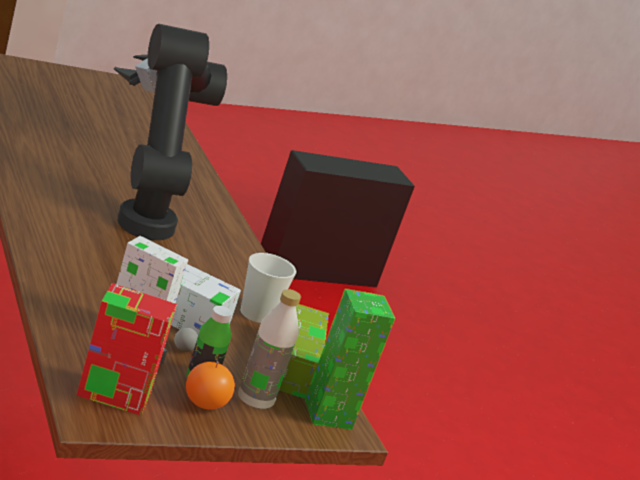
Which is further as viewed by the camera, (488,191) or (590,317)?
(488,191)

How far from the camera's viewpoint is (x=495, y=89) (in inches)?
234.35

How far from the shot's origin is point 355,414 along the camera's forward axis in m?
1.906

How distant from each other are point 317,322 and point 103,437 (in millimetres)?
486

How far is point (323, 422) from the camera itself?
1901mm

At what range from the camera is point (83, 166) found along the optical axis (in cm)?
250.9

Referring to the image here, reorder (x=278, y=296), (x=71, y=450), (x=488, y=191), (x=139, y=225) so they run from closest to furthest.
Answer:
(x=71, y=450)
(x=278, y=296)
(x=139, y=225)
(x=488, y=191)

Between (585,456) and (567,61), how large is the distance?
3.151 metres

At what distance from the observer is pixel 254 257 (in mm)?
2144

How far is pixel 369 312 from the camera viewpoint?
71.80 inches

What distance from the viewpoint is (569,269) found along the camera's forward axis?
15.322ft

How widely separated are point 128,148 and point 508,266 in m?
2.183

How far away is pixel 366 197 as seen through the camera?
12.404ft

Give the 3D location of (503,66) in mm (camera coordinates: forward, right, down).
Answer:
(5899, 910, -861)

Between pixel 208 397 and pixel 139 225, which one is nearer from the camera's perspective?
pixel 208 397

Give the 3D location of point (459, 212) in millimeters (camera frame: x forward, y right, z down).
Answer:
(4857, 570, -112)

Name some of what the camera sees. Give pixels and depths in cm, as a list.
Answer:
- box (349, 359): 185.3 cm

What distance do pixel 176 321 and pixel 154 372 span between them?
28.4 cm
